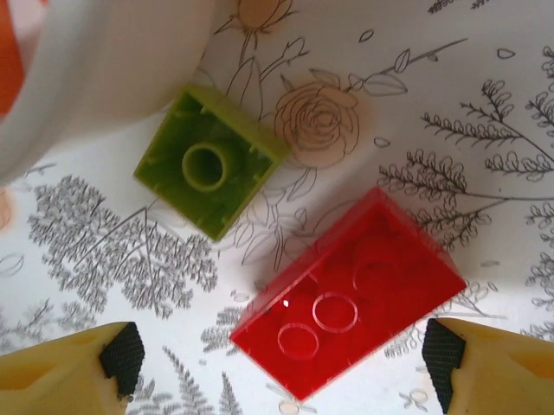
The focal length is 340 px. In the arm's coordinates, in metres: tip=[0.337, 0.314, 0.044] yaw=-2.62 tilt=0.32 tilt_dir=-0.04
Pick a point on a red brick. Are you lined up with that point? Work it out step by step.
Red brick: pixel (351, 290)
Where the gripper would land: (290, 319)
Error right in the image ~ 0.017 m
Error up in the image ~ 0.012 m
Image right, in the arm's axes = (cos(yaw), sin(yaw)) = (cos(-2.62), sin(-2.62)) = (-0.867, -0.498)
Image up, in the arm's axes = (-sin(yaw), cos(yaw)) = (0.498, -0.867)
Move = error right * image right + error up * image up = 0.017 * (-0.867, -0.498) + 0.012 * (0.498, -0.867) = (-0.009, -0.019) m
Goal = tip + move = (0.337, 0.314) + (-0.009, -0.019) = (0.328, 0.295) m
Distance to move = sqrt((-0.009)**2 + (-0.019)**2) = 0.021 m
Lined up (within 0.02 m)? 0.021 >= 0.02, so no
